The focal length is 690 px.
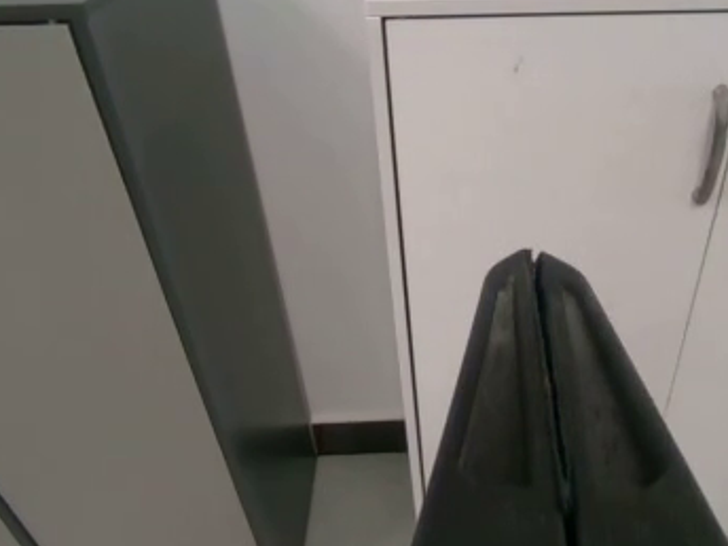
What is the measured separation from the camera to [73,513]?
2.657 feet

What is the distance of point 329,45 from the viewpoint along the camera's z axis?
0.751 meters

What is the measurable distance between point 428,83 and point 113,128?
217 millimetres

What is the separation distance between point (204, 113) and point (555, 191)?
0.341 metres

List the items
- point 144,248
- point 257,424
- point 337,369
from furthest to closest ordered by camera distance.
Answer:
1. point 337,369
2. point 257,424
3. point 144,248

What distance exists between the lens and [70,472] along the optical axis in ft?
2.496

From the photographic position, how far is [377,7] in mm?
439

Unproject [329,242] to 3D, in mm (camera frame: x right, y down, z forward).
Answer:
(-42, -37, 898)

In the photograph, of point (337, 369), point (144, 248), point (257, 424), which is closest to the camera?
point (144, 248)

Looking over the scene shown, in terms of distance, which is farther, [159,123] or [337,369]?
[337,369]

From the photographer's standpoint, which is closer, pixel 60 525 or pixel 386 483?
pixel 60 525

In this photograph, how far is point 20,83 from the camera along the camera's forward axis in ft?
1.635

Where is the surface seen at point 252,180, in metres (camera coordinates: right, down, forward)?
(-0.124, -0.104, 0.839)

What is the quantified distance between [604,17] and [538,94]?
6.3cm

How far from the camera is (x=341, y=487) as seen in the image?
109.0 centimetres

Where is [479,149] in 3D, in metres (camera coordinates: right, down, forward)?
(0.081, -0.087, 0.493)

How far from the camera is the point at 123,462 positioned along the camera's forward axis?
744mm

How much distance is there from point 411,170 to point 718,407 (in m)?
0.404

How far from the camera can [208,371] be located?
668mm

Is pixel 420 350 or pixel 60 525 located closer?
pixel 420 350

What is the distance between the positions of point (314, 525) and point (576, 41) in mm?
833

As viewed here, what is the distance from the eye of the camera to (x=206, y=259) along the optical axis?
0.672 metres

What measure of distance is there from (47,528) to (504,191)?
653 mm
